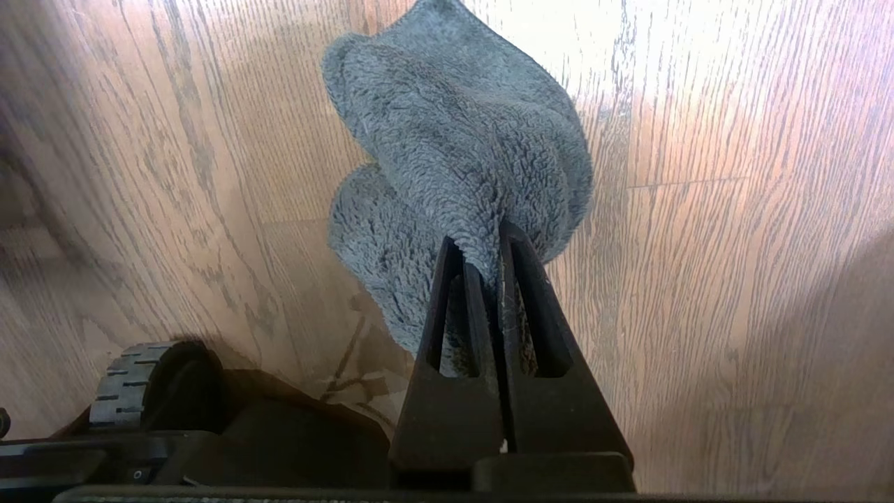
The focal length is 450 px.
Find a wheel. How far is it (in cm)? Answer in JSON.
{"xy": [159, 392], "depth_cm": 44.6}
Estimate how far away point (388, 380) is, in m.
0.557
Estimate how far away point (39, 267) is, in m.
0.491
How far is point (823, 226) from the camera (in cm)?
47.7
